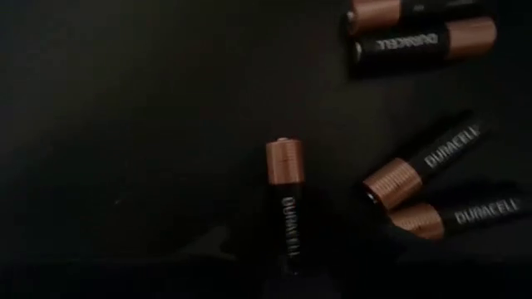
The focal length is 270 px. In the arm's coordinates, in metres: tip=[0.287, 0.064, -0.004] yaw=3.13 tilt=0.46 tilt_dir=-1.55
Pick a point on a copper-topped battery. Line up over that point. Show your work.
Copper-topped battery: at (283, 149)
Where the gripper would land: (292, 198)
Gap right in the picture: about -0.003 m
Gap up in the picture: about 0.019 m
Picture right, in the arm's axes = (cos(yaw), sin(yaw)) = (cos(3.13), sin(3.13)) = (-1.000, 0.012)
Picture up, in the arm's axes = (-sin(yaw), cos(yaw)) = (-0.012, -1.000)
Move = gap right * picture right + gap up * picture up = -0.003 * (-1.000, 0.012) + 0.019 * (-0.012, -1.000) = (0.003, -0.019) m
New position = tip + move = (0.287, 0.064) + (0.003, -0.019) = (0.290, 0.045) m
Distance to move = sqrt(0.003^2 + (-0.019)^2) = 0.019 m
Lined up to begin with (within 0.02 m)? 0.019 < 0.02, so yes
